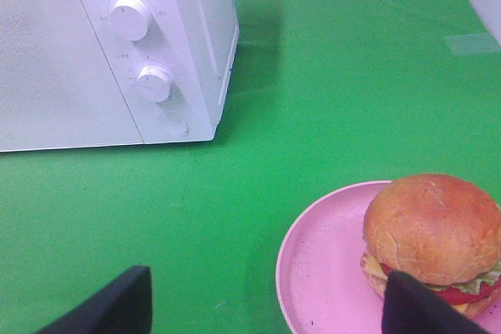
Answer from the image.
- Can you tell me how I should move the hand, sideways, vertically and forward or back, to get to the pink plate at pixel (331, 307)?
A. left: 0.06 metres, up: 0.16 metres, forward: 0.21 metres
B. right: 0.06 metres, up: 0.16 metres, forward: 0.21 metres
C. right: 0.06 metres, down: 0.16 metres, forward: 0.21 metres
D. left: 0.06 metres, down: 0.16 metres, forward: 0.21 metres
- C
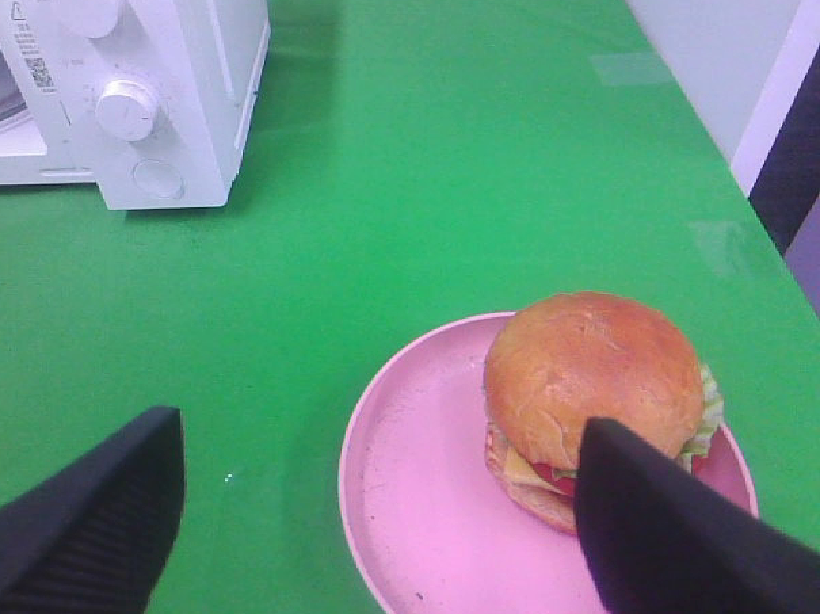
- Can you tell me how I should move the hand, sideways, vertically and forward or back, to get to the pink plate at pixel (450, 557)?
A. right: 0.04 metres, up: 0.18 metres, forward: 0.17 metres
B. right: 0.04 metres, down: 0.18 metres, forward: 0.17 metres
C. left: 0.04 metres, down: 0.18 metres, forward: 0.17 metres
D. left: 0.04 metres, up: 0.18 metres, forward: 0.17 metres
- B
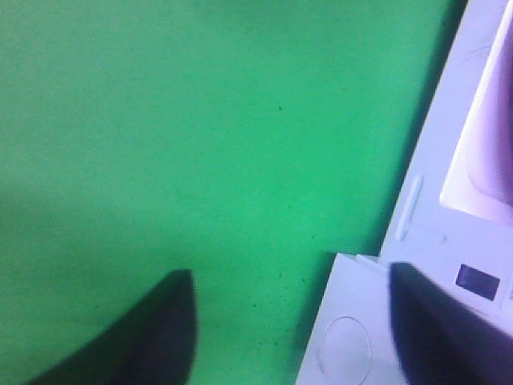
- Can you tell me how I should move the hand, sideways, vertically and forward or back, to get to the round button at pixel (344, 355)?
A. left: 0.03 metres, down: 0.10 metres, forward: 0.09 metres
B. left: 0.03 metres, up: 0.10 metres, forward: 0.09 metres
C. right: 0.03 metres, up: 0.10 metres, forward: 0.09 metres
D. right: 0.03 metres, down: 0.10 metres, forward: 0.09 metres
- D
